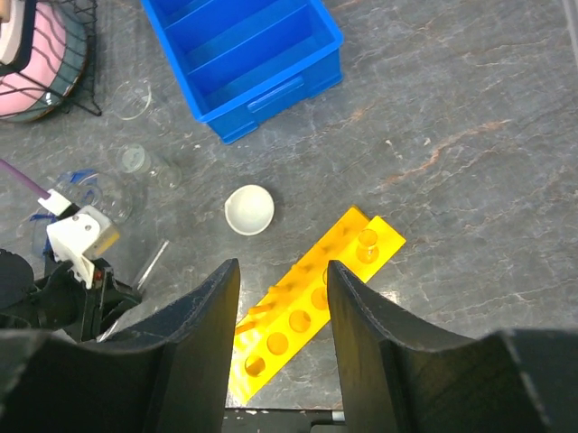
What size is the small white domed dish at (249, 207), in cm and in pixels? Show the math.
Real span ≈ 6.5 cm
Edges: (232, 228), (267, 192)
Span in the image = √((267 - 232)² + (228 - 192)²) = 50 px
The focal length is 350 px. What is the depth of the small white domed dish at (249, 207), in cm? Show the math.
Depth = focal length · real span / span in the image = 350 · 6.5 / 50 = 45.5 cm
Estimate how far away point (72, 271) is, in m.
0.358
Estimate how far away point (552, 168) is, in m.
0.413
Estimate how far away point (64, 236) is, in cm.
33.5
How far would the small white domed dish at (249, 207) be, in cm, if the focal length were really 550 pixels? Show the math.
Depth = focal length · real span / span in the image = 550 · 6.5 / 50 = 71.5 cm
